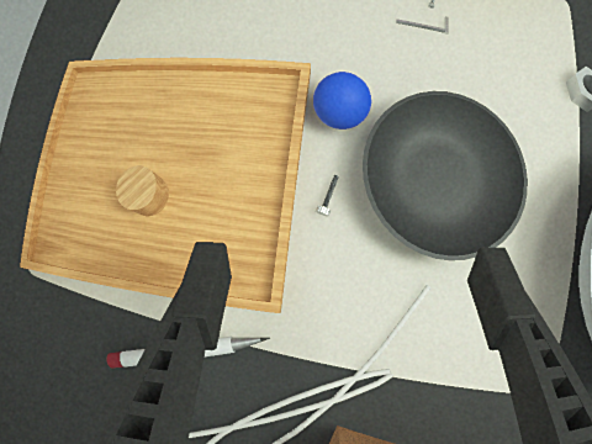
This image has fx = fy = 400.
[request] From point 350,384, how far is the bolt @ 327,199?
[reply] around 12.4 cm
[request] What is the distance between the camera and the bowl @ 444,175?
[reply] around 26.7 cm
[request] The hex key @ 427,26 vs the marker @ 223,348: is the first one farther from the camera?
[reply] yes
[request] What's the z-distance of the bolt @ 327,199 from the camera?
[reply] around 26.6 cm
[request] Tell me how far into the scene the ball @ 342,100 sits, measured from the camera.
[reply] around 24.4 cm
